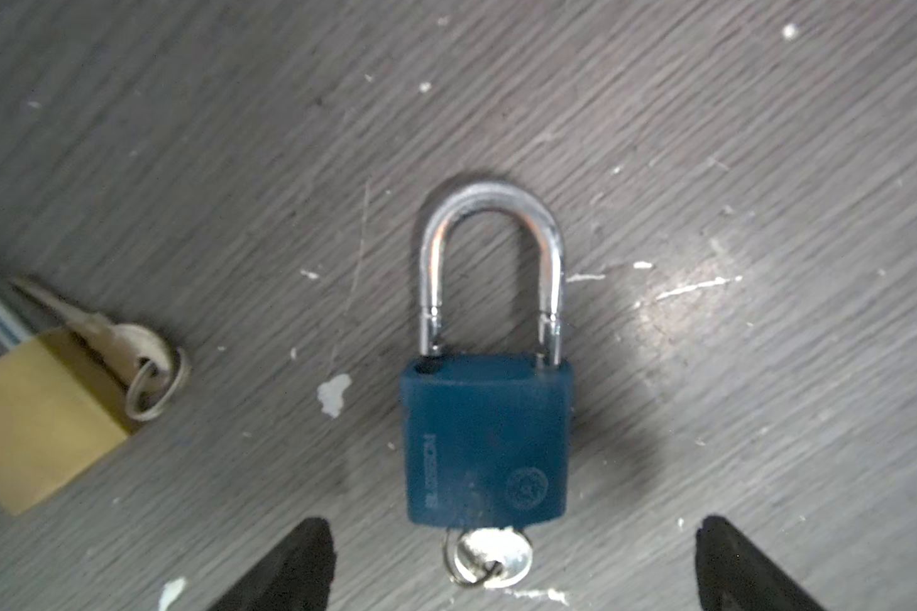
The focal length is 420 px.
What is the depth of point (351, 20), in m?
0.082
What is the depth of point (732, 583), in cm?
8.1
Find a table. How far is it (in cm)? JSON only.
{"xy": [805, 139], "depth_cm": 9.1}
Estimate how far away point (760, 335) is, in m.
0.102
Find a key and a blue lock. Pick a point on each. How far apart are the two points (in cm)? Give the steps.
Key: at (494, 557), depth ≈ 11.6 cm
Blue lock: at (486, 444), depth ≈ 9.1 cm
Difference across the image ≈ 3.7 cm
Depth difference = 11.6 − 9.1 = 2.5 cm
Straight-line distance = √(difference across the image² + depth difference²) = √(3.7² + 2.5²) = 4.5 cm
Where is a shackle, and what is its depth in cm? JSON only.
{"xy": [491, 205], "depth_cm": 8.9}
